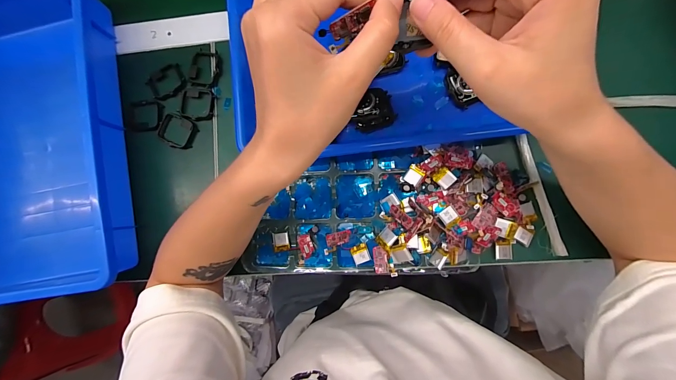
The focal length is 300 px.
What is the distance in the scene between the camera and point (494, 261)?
321 mm

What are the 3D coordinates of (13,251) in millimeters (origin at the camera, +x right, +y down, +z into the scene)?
(-464, 88, 424)

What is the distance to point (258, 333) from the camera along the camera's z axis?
35.03 inches

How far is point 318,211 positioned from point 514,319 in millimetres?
644

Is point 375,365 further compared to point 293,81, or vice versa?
point 375,365

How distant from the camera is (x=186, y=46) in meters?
0.385

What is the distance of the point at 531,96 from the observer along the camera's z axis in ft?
0.503

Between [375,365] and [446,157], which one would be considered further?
[446,157]

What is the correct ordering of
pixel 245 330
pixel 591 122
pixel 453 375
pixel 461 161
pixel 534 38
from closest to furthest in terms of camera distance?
pixel 534 38
pixel 591 122
pixel 453 375
pixel 461 161
pixel 245 330

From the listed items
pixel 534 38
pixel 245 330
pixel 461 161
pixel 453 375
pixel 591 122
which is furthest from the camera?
pixel 245 330

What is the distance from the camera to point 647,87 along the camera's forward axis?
14.41 inches

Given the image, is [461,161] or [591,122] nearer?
[591,122]

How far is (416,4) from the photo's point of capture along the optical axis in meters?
0.163

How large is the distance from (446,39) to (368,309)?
323 millimetres

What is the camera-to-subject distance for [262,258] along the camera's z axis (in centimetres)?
35.4

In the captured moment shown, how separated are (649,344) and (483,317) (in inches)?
8.69

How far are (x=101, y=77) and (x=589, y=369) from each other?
57.8 cm

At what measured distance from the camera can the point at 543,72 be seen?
0.146m

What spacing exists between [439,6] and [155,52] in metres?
0.369

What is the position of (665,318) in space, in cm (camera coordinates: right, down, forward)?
(23.4, 9.2, 21.2)

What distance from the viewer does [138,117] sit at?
15.20 inches

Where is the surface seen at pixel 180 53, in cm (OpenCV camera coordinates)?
(-20.1, -17.5, 38.1)

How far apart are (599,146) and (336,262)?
9.83 inches
